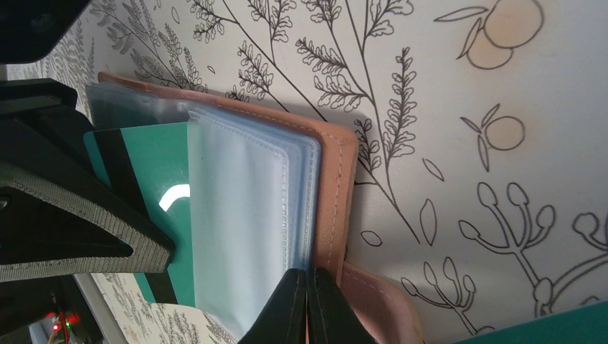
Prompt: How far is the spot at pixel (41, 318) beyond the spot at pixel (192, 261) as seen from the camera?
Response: 187 millimetres.

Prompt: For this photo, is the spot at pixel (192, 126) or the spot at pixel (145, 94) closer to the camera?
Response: The spot at pixel (192, 126).

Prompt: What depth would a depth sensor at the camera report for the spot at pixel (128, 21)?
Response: 143 millimetres.

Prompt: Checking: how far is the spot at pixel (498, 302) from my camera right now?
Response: 68 millimetres.

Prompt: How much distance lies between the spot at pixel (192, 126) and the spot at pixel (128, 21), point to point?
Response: 76 millimetres.

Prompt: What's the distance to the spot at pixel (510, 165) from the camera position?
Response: 61 millimetres.

